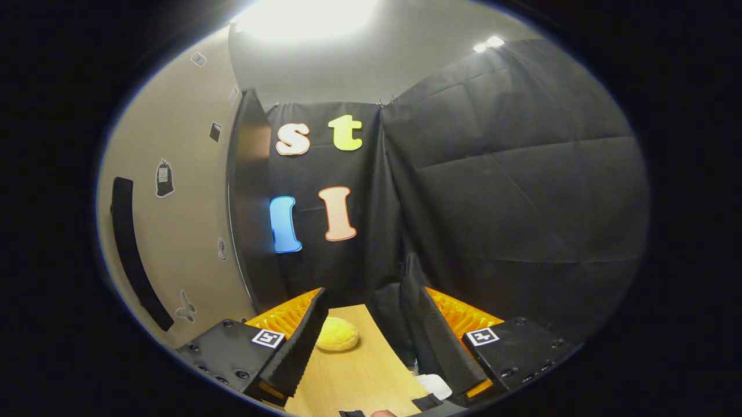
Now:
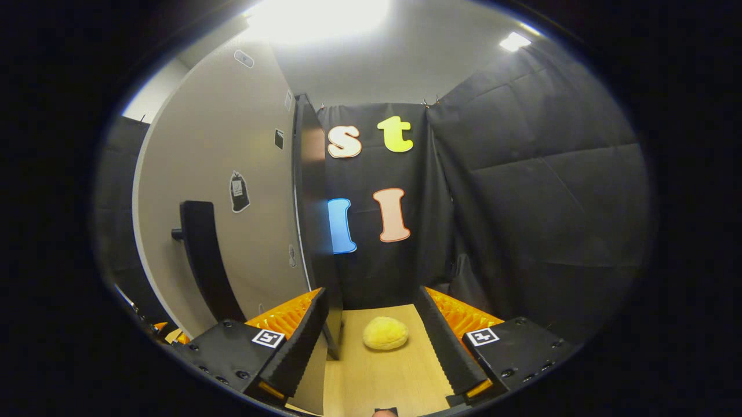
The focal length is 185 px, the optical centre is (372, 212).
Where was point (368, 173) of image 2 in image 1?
[315, 171]
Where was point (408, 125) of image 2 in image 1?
[359, 124]
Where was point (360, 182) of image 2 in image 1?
[306, 180]
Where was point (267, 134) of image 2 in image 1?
[203, 127]
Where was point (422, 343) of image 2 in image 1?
[374, 343]
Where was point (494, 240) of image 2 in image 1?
[441, 237]
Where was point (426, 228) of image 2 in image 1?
[374, 227]
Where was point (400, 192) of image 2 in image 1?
[346, 190]
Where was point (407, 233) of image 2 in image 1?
[353, 231]
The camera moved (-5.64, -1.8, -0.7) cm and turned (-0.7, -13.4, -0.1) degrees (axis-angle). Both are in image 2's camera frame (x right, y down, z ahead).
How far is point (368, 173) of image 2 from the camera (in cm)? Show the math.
In image 1: (315, 171)
Lens distortion: too large to triangulate
Estimated depth ≈ 89.8 cm
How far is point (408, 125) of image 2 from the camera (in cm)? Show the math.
In image 1: (359, 124)
Lens distortion: too large to triangulate
Estimated depth ≈ 91.9 cm
